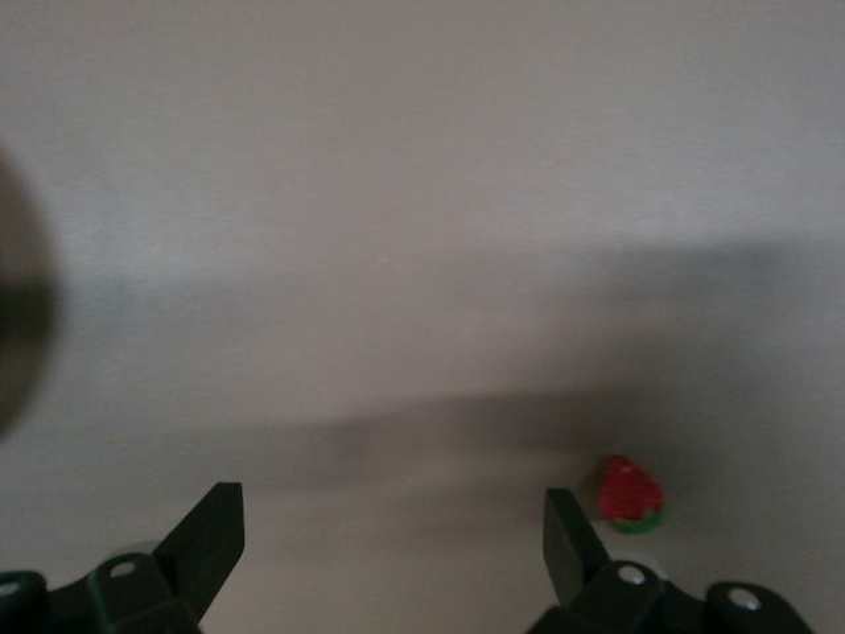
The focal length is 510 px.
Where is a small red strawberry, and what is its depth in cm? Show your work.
Position in the image: (631, 501)
Edge pixels: (611, 523), (648, 473)
Size in pixels = √((648 − 611)² + (523 − 473)²) = 62 px
Real size ≈ 3.1 cm
Depth = focal length × real size / size in pixels = 510 × 3.1 / 62 = 25.5 cm
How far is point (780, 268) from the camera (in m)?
0.259
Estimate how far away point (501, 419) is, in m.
0.260
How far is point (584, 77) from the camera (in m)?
0.241
